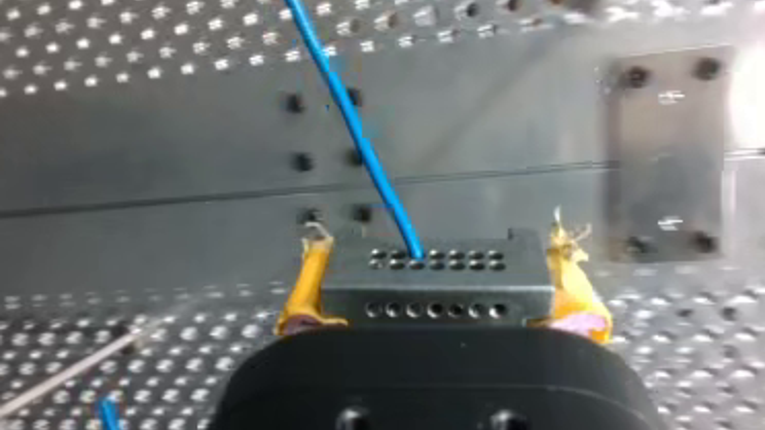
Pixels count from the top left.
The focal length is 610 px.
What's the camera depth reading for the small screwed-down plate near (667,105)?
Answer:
290 mm from the camera.
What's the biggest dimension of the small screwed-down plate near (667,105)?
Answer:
It's about 100 mm long.
